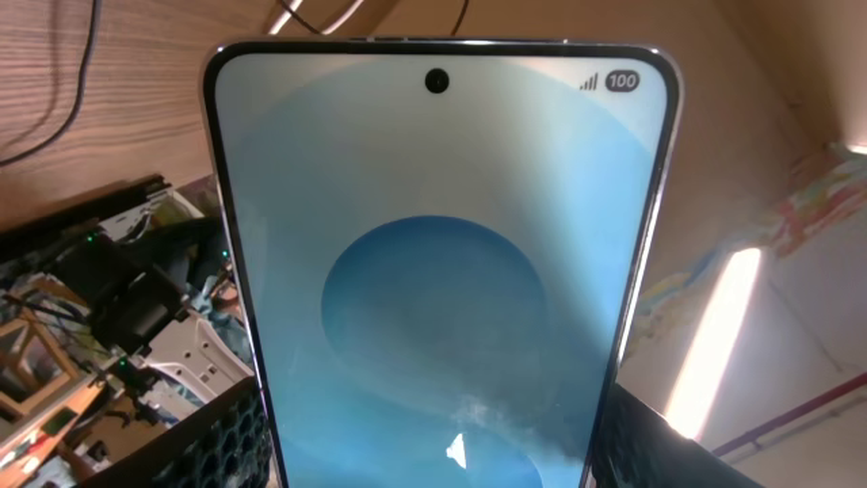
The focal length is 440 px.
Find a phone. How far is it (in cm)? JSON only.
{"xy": [440, 167], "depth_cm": 7.2}
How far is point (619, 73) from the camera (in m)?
0.065
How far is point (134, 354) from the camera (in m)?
0.433
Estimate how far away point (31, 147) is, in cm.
33.5
